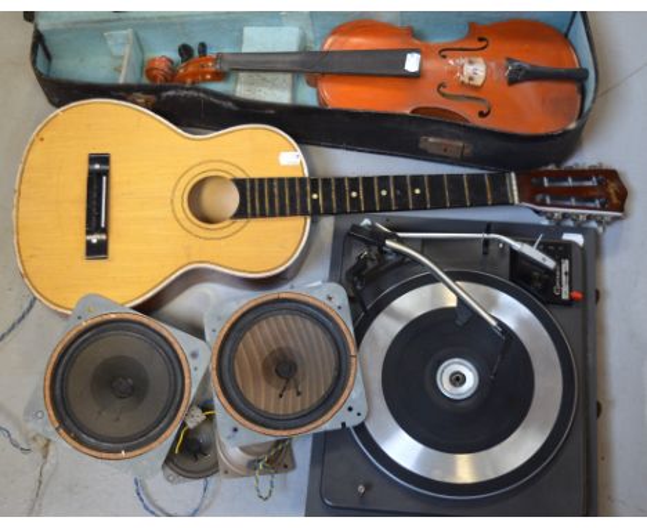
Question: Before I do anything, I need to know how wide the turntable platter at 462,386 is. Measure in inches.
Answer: 11.3 in

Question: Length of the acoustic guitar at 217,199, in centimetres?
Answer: 83.1 cm

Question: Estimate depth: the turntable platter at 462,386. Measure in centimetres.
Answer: 138.7 cm

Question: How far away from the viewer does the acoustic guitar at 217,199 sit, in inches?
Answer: 60.6 in

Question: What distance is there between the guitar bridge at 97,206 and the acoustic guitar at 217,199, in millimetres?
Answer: 166 mm

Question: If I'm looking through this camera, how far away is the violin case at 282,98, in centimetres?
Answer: 156.5 cm

